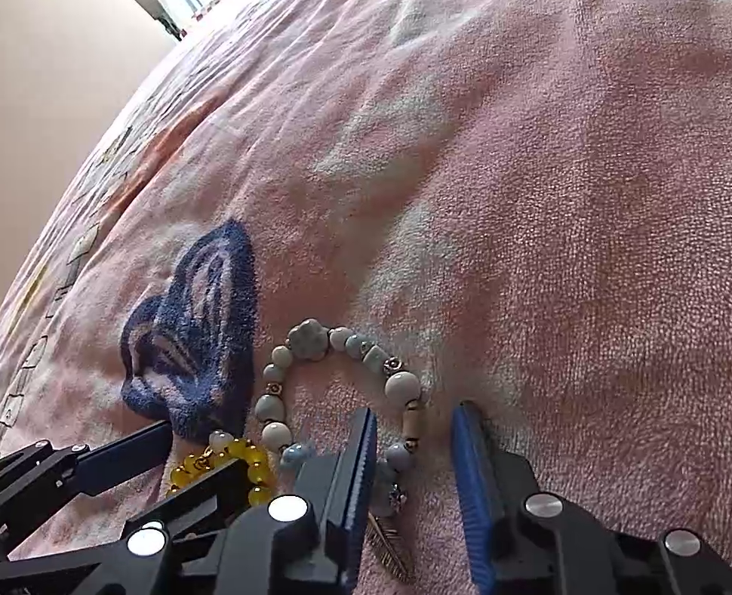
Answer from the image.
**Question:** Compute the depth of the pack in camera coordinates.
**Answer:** not visible

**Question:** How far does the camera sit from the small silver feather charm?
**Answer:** 4.1 inches

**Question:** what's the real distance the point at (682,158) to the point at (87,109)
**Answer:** 79.8 inches

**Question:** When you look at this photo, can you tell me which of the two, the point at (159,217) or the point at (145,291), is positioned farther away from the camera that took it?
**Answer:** the point at (159,217)

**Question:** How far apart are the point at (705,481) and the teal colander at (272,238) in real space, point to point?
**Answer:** not in view

